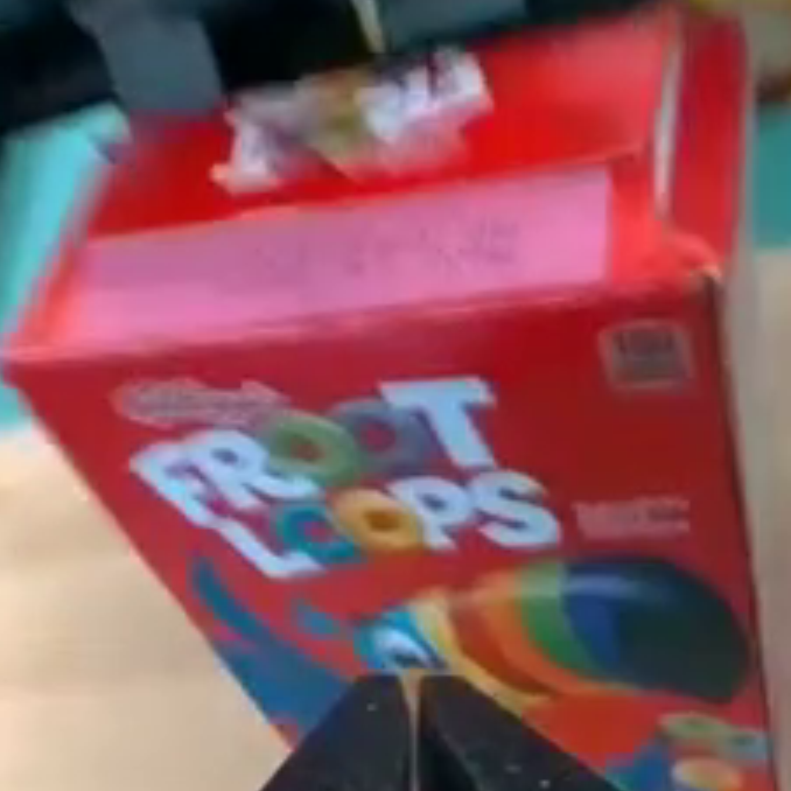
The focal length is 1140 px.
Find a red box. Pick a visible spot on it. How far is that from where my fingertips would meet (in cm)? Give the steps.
Where the fingertips would meet: pixel (413, 723), depth ≈ 11.0 cm
Red box: pixel (362, 355), depth ≈ 10.4 cm
Forward = object depth - fingertip depth = 10.4 - 11.0 = -0.6 cm
Right of the fingertips ≈ -0.5 cm
Down from the fingertips ≈ -3.5 cm
Total distance = √(forward² + right² + down²) = √((-0.6)² + (-0.5)² + (-3.5)²) = 3.6 cm
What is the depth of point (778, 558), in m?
0.206
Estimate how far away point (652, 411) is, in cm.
10.1
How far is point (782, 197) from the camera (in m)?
0.295
